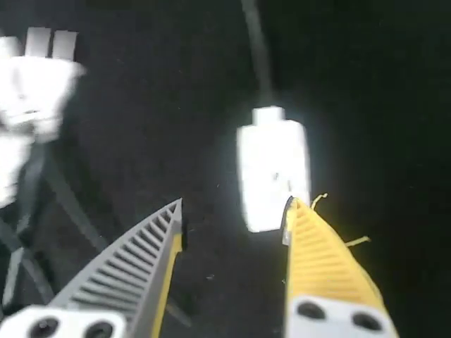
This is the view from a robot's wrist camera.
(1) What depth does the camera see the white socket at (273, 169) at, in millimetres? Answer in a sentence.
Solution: The distance from the camera to the white socket at (273, 169) is 171 millimetres.
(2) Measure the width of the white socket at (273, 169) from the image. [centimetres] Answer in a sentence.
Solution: The width of the white socket at (273, 169) is 3.8 centimetres.
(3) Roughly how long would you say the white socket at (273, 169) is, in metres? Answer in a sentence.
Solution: The true length of the white socket at (273, 169), not its pixel size, is 0.065 metres.
